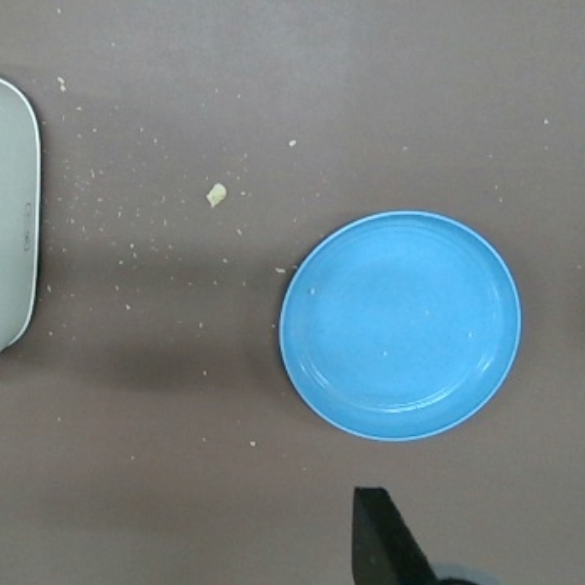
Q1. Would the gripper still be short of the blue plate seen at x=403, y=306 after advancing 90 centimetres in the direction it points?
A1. no

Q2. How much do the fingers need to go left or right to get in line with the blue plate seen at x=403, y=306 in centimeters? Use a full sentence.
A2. Seen from the wrist camera, the blue plate seen at x=403, y=306 is offset from the fingertips by 17.9 centimetres to the right.

